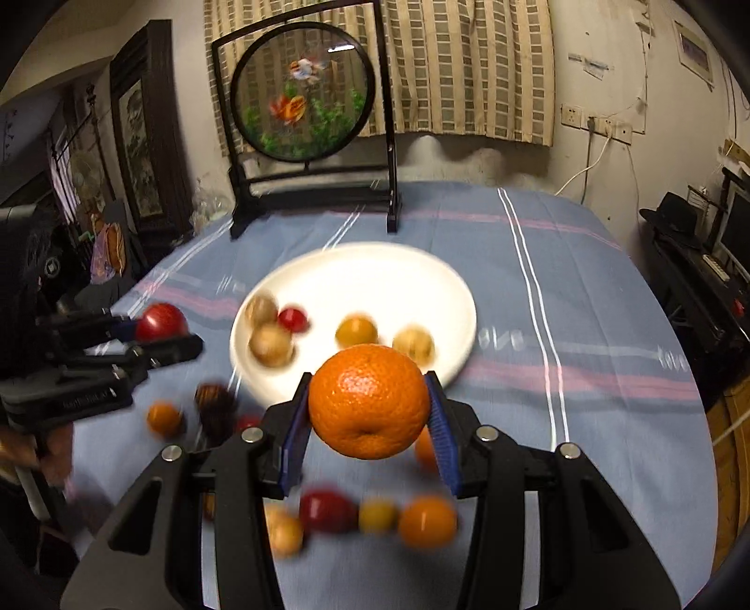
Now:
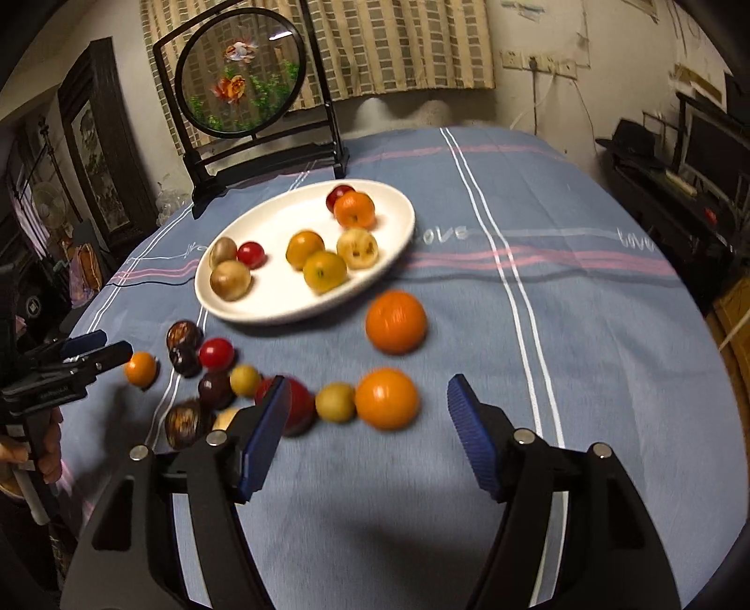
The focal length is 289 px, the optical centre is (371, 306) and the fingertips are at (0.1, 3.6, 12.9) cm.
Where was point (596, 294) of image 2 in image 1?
[627, 427]
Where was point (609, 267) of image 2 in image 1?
[644, 396]
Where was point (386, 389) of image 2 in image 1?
[430, 517]
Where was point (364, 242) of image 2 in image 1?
[424, 345]
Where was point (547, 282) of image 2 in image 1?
[588, 412]
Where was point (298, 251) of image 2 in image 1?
[350, 338]
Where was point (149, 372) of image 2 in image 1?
[173, 423]
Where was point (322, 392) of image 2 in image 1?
[366, 508]
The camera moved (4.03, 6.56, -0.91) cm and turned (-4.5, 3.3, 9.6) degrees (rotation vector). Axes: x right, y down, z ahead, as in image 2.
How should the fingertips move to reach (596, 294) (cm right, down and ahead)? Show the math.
Match in image 1: (627, 427)
Lens distortion: too large to triangulate
Estimated depth ~ 19.3 cm
Right of the camera ~ 19.4 cm
Down from the camera ~ -1.1 cm
From the fingertips = (right, down, depth) - fingertips = (19.4, -1.1, 19.3) - (0.1, 3.6, 12.9) = (19.3, -4.7, 6.4) cm
Between the fingers? no
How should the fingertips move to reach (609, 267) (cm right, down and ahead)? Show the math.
Match in image 1: (644, 396)
Lens distortion: too large to triangulate
Estimated depth ~ 20.6 cm
Right of the camera ~ 22.9 cm
Down from the camera ~ -3.8 cm
From the fingertips = (right, down, depth) - fingertips = (22.9, -3.8, 20.6) - (0.1, 3.6, 12.9) = (22.8, -7.4, 7.7) cm
Between the fingers? no
